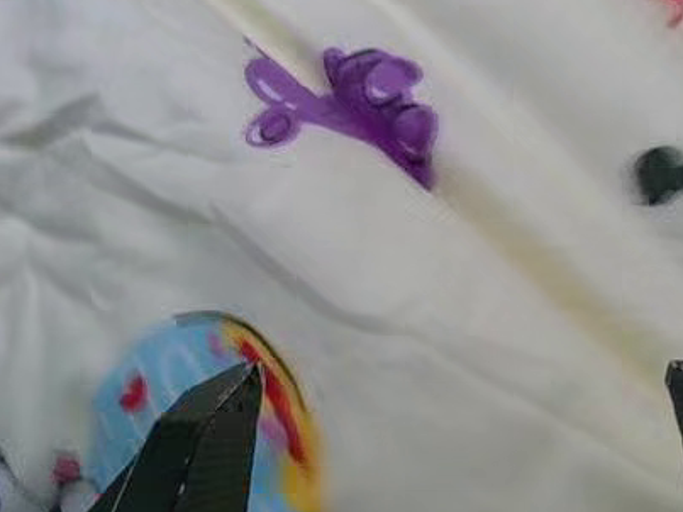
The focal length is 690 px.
Between the surface at 143,453 and the surface at 233,309, the object deeper in the scene is the surface at 233,309.
The surface at 631,200 is at a depth of 23.4 cm.
The surface at 219,75 appears at a camera distance of 30.3 cm.
The photo places the surface at 358,70 at a depth of 29.9 cm.
The surface at 151,173 appears at a camera distance of 27.8 cm.
